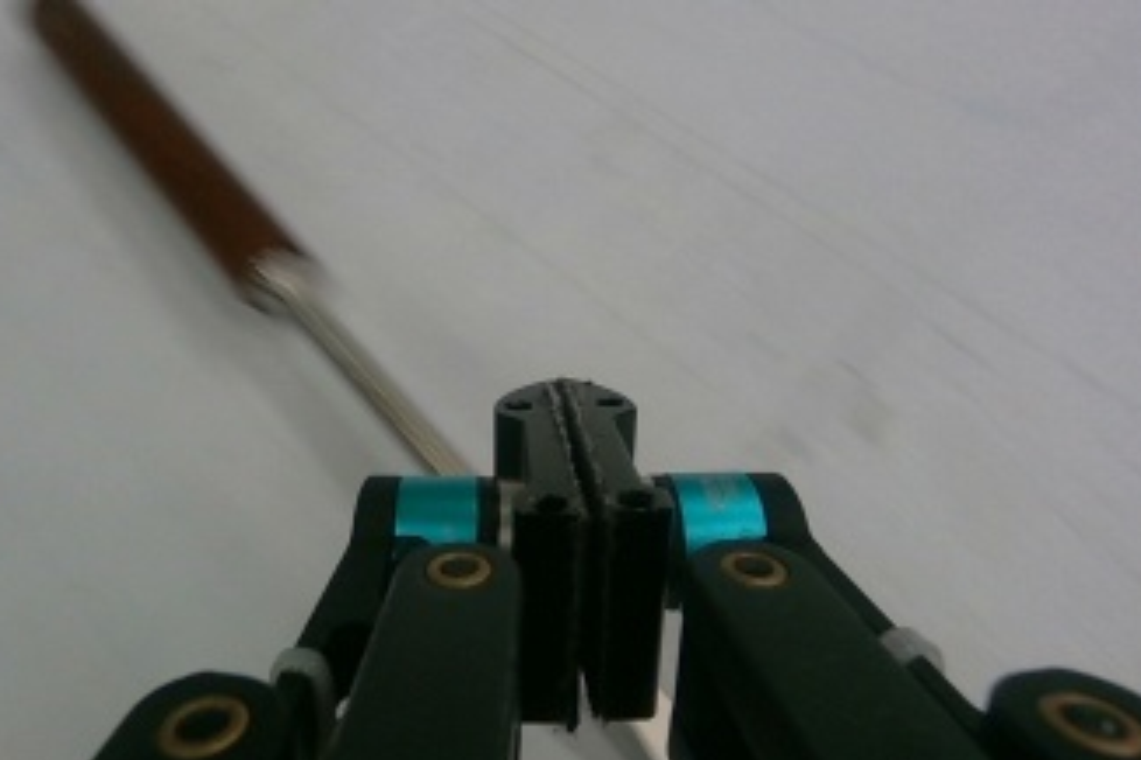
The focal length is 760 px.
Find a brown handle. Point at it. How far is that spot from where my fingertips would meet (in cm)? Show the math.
Where the fingertips would meet: pixel (539, 463), depth ≈ 11.2 cm
Brown handle: pixel (239, 232), depth ≈ 17.8 cm
Ahead = object depth − fingertip depth = 17.8 − 11.2 = 6.6 cm
Right of the fingertips ≈ -6.5 cm
Down from the fingertips ≈ -5.0 cm
Straight-line distance = √(ahead² + right² + down²) = √(6.6² + (-6.5)² + (-5.0)²) = 10.5 cm
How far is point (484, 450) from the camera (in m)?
0.157
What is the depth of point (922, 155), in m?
0.190
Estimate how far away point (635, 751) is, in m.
0.131
